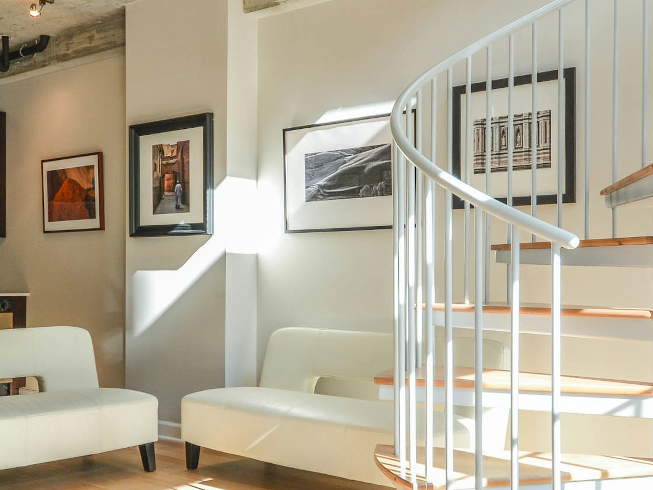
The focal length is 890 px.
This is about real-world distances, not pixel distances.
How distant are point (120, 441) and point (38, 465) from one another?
23.8 inches

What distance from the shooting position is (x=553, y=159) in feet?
14.0

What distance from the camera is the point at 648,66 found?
3968 mm

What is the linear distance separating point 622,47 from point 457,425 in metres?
1.82

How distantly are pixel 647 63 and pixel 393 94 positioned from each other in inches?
54.5

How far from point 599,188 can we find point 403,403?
1.86 m

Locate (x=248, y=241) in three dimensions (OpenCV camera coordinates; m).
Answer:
(-0.48, -0.02, 5.39)

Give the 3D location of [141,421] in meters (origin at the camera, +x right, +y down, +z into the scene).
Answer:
(-0.94, 0.90, 4.46)

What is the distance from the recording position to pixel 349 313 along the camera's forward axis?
497cm

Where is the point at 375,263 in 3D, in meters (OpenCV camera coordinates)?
(0.26, 0.10, 4.86)

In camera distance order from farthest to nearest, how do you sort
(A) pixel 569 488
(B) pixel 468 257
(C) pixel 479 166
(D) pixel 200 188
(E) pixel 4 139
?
1. (E) pixel 4 139
2. (D) pixel 200 188
3. (C) pixel 479 166
4. (B) pixel 468 257
5. (A) pixel 569 488

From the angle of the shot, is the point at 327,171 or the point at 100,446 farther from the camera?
the point at 327,171

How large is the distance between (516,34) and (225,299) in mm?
2190

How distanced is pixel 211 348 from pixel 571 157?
236cm

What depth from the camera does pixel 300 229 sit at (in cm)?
518

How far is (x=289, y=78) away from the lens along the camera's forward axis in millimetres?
5327

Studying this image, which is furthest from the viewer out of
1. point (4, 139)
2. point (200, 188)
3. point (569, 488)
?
point (4, 139)

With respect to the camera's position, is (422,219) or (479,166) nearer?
(422,219)

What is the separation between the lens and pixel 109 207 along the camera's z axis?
6.22 meters

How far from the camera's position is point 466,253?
335 centimetres

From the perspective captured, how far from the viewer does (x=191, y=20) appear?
550 cm

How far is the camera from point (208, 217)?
530cm

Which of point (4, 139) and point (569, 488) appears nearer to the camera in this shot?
point (569, 488)
